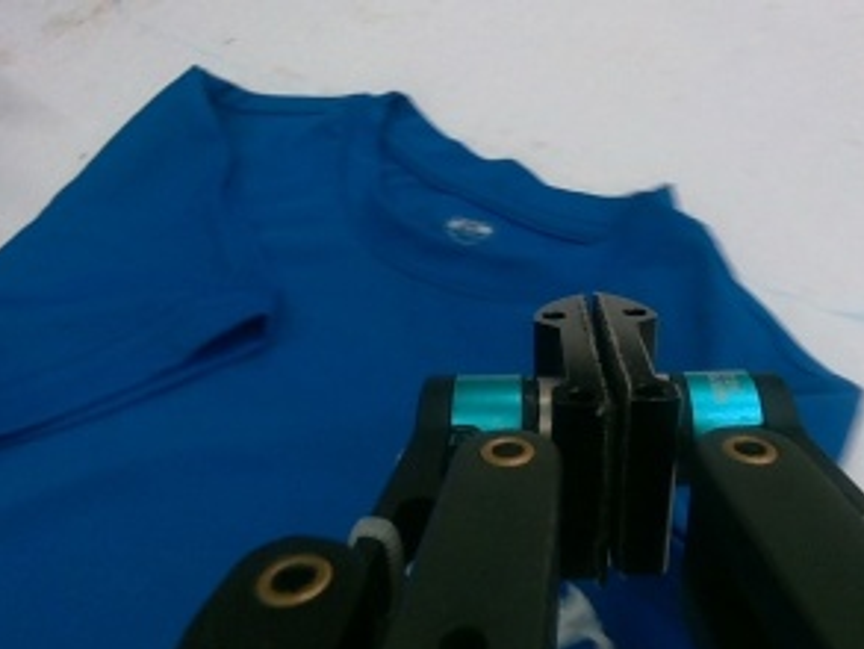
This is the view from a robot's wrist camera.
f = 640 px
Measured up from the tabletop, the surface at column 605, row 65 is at 0.0 cm.
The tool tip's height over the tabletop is 7.9 cm.
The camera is 18.0 cm above the tabletop.
